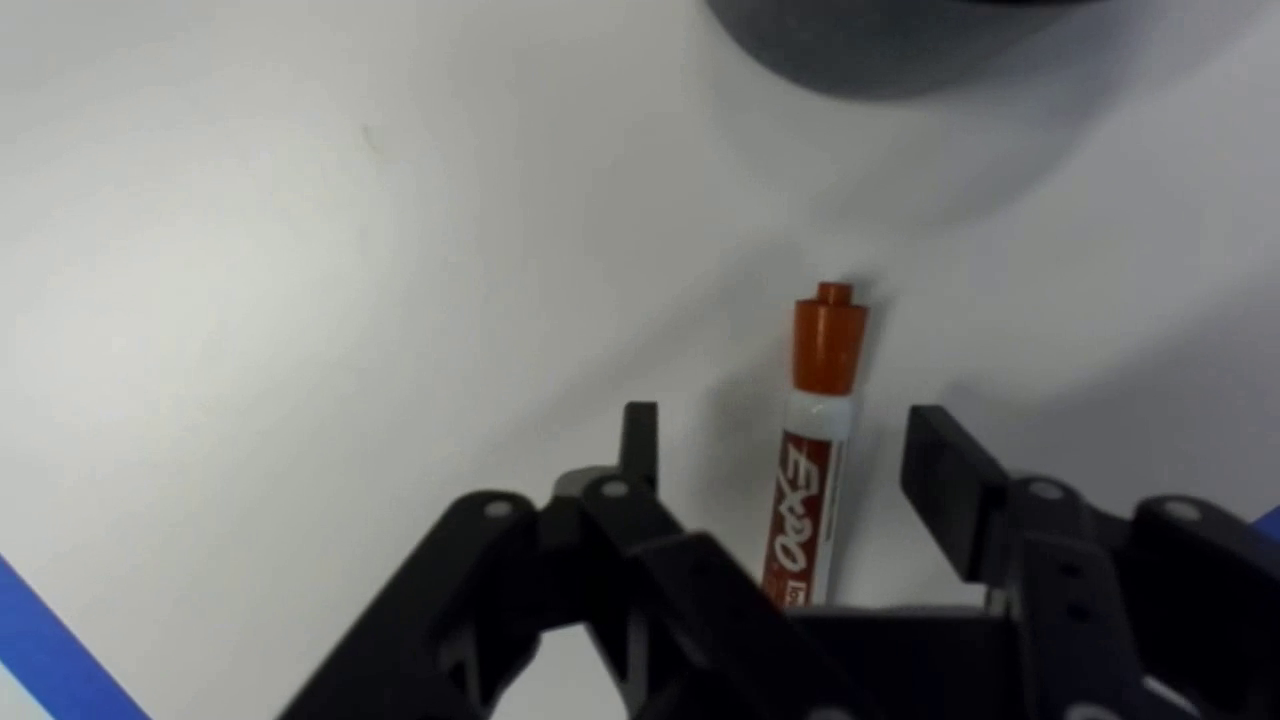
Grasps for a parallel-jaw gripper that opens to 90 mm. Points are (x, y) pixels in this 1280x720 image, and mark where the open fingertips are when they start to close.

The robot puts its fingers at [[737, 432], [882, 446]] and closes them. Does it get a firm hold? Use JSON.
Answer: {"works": true}

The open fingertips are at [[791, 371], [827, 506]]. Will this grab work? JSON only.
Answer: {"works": false, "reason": "too_narrow"}

